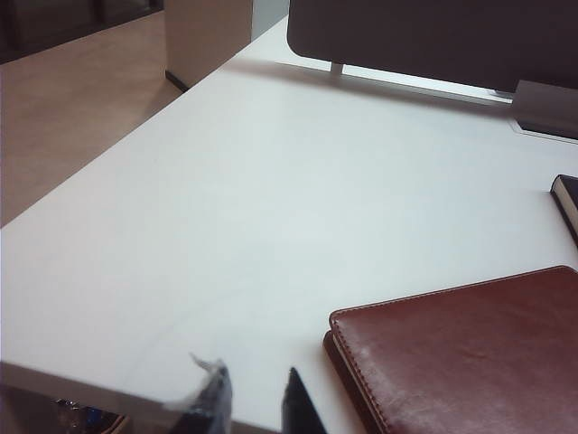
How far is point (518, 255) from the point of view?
376mm

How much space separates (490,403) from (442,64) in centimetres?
64.7

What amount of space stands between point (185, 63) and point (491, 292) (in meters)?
2.676

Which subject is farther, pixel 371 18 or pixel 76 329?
pixel 371 18

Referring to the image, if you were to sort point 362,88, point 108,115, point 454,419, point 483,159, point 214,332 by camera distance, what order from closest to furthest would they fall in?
1. point 454,419
2. point 214,332
3. point 483,159
4. point 362,88
5. point 108,115

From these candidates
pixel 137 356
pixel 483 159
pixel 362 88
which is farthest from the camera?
pixel 362 88

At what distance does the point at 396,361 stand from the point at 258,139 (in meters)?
0.349

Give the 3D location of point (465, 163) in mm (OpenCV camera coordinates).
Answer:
(216, -70, 527)

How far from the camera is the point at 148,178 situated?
0.414 meters

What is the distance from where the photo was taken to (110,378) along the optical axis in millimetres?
234

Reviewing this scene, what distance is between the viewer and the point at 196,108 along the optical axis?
22.69 inches

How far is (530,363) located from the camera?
0.814 ft

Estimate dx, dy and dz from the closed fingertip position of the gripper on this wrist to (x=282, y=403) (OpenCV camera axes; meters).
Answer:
(0.001, 0.067, 0.138)

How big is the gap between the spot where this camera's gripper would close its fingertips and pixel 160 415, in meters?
0.166

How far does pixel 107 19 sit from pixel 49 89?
1.576m

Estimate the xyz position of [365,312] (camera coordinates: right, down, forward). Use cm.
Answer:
(4.5, 6.2, 26.8)

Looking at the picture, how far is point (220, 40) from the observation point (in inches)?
86.53

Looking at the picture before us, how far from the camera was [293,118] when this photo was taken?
58.8 cm

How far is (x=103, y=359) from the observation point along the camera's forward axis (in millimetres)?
244

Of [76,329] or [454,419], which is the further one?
[76,329]

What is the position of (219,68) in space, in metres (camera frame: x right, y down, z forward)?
(-0.139, -0.270, 0.742)

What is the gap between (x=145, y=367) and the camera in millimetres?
243

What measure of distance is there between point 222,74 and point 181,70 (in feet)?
7.211

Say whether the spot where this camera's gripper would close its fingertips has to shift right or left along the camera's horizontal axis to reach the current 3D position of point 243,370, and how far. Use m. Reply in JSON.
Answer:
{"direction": "left", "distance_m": 0.023}

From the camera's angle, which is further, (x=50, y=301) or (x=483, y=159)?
(x=483, y=159)

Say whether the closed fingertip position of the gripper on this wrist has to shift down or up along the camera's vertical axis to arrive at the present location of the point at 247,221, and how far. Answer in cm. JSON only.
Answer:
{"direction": "up", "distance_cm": 3.5}

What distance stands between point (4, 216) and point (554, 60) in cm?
175.2
